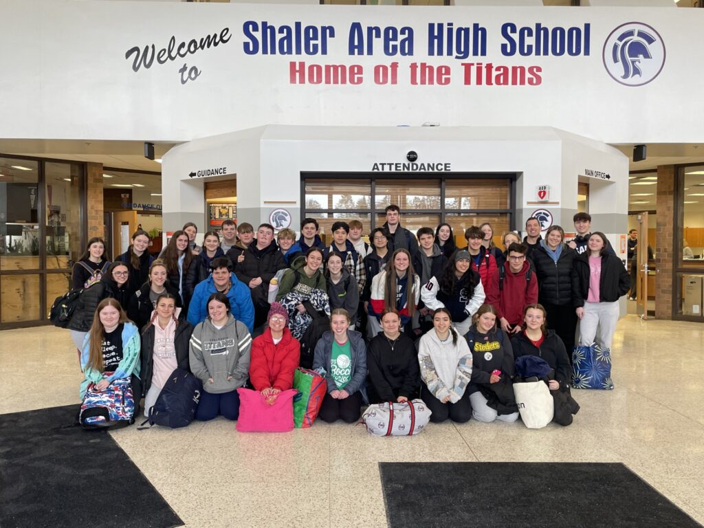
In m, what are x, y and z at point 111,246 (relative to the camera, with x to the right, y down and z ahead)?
(-5.73, -0.42, 12.04)

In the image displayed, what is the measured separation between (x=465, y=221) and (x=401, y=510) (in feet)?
17.2

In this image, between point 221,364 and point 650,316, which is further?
point 650,316

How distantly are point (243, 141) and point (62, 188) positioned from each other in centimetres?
472

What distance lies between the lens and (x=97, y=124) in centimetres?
749

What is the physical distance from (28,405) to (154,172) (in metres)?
7.66

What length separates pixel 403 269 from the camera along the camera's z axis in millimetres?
4836

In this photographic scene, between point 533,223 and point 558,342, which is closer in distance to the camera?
point 558,342

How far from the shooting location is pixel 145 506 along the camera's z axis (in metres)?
2.90

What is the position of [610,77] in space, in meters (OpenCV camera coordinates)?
(3.90, -2.81, 7.61)

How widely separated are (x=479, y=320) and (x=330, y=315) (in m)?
1.36

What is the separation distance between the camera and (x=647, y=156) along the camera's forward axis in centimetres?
868

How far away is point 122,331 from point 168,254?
3.40 feet

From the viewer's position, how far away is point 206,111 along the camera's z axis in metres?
7.60

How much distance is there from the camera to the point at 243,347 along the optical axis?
4.38 meters

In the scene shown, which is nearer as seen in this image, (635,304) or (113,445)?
(113,445)

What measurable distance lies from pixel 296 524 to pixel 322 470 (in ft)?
2.18

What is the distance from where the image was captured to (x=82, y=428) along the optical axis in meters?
4.14

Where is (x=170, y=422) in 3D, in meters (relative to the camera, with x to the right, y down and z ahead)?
(-1.47, 1.28, 4.09)

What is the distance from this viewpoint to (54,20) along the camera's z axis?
24.0 ft

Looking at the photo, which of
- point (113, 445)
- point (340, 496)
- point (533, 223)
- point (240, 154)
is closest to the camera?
point (340, 496)

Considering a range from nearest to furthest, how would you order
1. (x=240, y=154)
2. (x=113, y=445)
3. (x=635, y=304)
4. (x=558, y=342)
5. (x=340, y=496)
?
(x=340, y=496), (x=113, y=445), (x=558, y=342), (x=240, y=154), (x=635, y=304)

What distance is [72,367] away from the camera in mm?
6281
